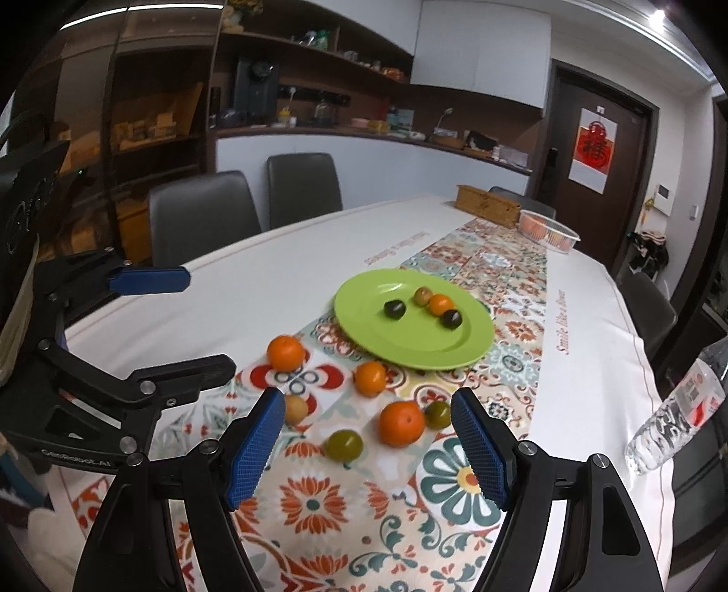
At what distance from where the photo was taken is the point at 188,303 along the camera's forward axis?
348 millimetres

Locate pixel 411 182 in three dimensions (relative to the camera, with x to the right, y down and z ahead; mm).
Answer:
(326, -1000, 1968)

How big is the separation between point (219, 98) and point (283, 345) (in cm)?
124.7

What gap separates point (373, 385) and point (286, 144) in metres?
1.128

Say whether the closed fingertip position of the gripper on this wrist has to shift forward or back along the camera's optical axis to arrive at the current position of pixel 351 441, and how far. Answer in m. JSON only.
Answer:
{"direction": "forward", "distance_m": 0.072}

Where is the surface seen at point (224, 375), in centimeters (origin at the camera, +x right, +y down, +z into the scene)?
(-6.9, 3.0, 12.0)

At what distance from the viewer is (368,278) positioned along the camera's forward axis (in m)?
0.419

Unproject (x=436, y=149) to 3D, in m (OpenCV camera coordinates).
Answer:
(0.491, -1.189, 1.747)

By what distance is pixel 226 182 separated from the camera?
0.764 metres

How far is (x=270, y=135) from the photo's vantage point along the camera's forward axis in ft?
2.974

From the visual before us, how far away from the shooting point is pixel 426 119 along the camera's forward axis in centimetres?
188.2

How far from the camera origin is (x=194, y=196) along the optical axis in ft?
2.289

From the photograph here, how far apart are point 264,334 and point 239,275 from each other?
0.530 ft

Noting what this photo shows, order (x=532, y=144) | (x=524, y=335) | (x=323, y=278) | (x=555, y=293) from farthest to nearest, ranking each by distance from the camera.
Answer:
(x=532, y=144)
(x=555, y=293)
(x=323, y=278)
(x=524, y=335)

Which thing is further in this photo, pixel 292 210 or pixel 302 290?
pixel 292 210

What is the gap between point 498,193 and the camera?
1137 mm

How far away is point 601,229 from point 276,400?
8.361ft

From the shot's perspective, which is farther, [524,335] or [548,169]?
[548,169]

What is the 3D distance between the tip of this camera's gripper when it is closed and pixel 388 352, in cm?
16.9

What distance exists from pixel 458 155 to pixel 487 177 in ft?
0.860

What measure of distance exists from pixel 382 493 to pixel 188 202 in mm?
895

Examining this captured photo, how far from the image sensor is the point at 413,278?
1.440ft

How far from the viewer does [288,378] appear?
272 mm

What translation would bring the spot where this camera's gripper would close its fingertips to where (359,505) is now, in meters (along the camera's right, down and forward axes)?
(-0.008, 0.109, 0.048)

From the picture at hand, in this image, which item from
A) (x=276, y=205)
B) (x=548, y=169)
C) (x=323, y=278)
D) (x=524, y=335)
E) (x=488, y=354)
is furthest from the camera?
(x=548, y=169)

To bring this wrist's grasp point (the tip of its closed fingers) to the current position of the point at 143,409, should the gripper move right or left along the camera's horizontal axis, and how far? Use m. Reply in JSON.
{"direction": "left", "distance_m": 0.091}

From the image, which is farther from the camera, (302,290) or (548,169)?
(548,169)
